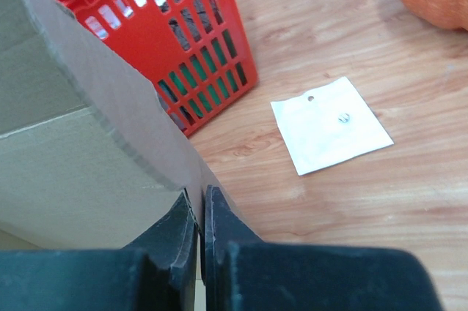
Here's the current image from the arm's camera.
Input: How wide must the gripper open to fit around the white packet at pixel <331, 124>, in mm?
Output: 94 millimetres.
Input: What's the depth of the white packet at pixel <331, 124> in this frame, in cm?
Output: 34.2 centimetres.
